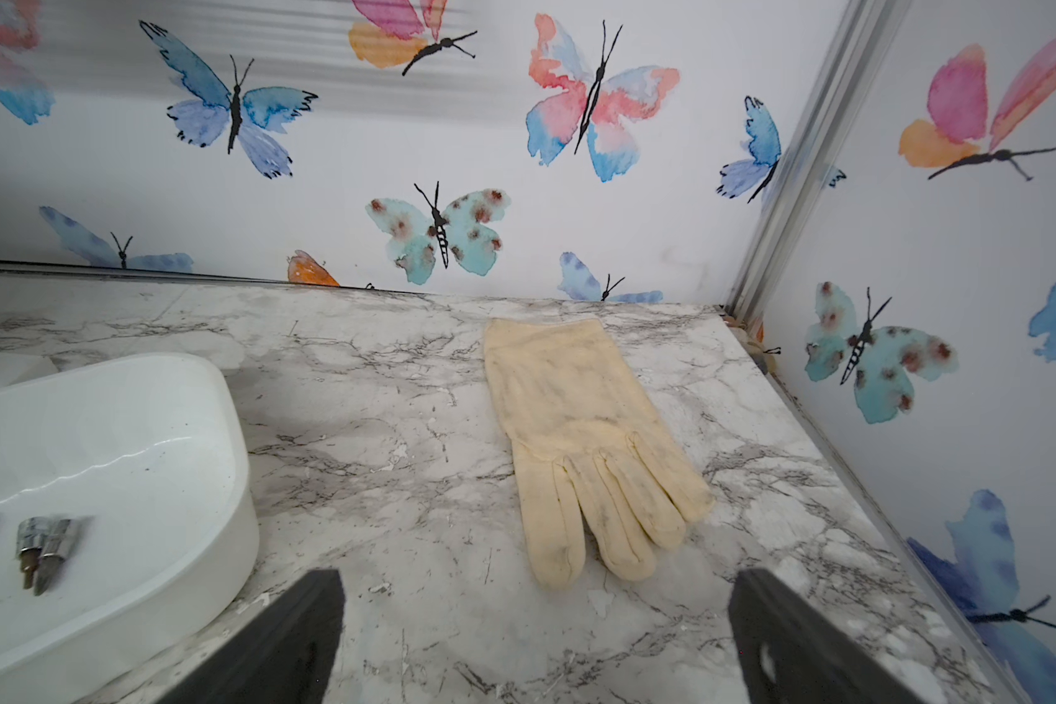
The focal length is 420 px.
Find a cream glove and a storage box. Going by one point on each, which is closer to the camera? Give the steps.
Cream glove: at (585, 442), depth ≈ 31.7 cm
Storage box: at (120, 442), depth ≈ 27.3 cm
Depths: 27.3 < 31.7
Closer to the camera: storage box
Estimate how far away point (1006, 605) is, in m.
0.278
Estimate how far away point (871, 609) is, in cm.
25.4
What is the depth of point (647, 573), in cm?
24.9
